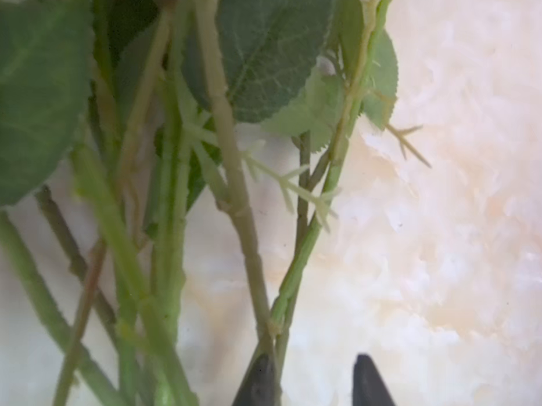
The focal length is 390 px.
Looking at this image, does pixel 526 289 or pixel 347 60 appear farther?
pixel 526 289

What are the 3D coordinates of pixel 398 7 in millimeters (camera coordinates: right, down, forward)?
(63, -90, 177)

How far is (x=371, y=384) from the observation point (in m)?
0.08

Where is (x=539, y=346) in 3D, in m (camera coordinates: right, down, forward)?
(0.153, 0.075, 0.216)

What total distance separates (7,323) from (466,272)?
0.623 feet

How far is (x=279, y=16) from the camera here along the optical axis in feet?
0.32

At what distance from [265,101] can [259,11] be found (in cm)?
2.2

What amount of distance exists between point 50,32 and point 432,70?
168mm

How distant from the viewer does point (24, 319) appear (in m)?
0.13

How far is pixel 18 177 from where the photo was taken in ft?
0.29

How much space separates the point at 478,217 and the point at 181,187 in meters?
0.16

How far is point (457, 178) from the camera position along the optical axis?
0.19m

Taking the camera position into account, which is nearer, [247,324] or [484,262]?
[247,324]

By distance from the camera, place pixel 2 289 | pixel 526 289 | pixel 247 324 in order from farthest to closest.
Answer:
pixel 526 289, pixel 247 324, pixel 2 289

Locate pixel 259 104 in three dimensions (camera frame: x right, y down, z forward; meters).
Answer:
(-0.002, -0.023, 0.096)

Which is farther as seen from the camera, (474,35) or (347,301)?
(474,35)

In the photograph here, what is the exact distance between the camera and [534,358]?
0.705 ft

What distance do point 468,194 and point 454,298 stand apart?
50 millimetres

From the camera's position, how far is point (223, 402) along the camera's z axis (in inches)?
6.12

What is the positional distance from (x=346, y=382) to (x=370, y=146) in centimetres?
9.6

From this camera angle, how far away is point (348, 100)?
136 millimetres

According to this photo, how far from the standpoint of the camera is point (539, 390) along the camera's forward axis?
217mm

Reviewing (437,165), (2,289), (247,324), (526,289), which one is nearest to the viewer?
(2,289)
